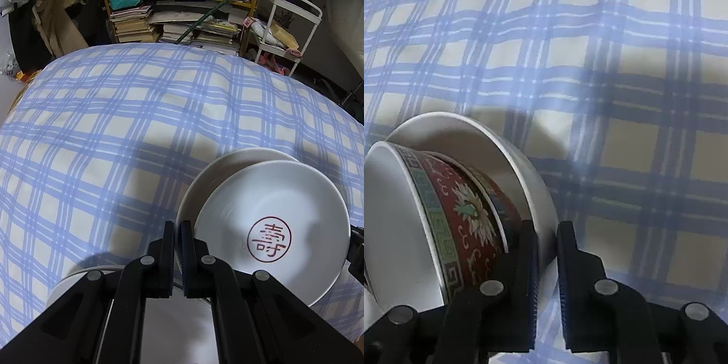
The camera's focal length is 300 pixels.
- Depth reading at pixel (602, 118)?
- 0.160 metres or so.
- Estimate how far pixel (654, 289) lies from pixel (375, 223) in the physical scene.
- Roughly 0.160 metres.
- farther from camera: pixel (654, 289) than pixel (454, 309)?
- yes
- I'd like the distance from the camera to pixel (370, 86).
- Looks like 0.239 metres.
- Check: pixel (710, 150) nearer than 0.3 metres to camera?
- yes
